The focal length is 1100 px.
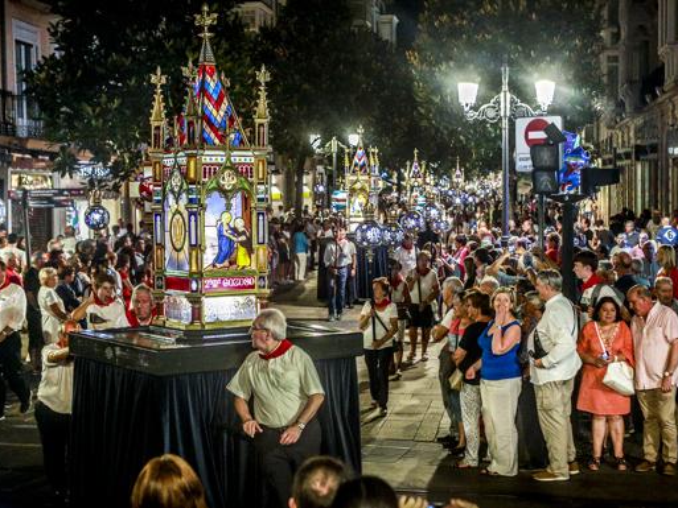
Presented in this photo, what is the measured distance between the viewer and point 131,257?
63.5 ft

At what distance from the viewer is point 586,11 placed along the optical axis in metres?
39.3

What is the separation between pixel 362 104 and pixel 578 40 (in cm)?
1093

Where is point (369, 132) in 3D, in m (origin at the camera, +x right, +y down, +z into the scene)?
(1.36, -5.46, 49.38)

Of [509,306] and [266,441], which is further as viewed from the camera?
[509,306]

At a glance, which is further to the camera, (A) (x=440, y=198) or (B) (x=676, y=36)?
(A) (x=440, y=198)

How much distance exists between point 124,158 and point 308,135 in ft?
71.0

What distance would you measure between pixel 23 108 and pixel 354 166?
8.88 m

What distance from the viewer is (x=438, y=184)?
63148mm

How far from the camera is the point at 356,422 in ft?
28.9

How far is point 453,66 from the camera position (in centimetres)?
4043

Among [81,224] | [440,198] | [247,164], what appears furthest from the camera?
[440,198]

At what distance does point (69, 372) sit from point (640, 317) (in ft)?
16.8

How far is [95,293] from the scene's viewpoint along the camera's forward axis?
35.0 feet

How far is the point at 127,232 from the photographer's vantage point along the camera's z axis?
2604 cm

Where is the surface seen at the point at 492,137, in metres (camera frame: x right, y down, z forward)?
(5.44, -4.13, 39.08)

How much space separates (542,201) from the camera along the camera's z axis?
45.6ft

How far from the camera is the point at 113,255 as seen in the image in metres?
19.2

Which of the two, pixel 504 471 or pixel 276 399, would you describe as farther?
pixel 504 471

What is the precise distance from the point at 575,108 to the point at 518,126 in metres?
22.0

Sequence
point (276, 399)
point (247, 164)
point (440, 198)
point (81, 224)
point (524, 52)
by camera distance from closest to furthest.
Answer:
1. point (276, 399)
2. point (247, 164)
3. point (81, 224)
4. point (524, 52)
5. point (440, 198)

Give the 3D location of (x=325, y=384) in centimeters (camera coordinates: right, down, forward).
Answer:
(-10, 103, 868)

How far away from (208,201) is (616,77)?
46.0 meters
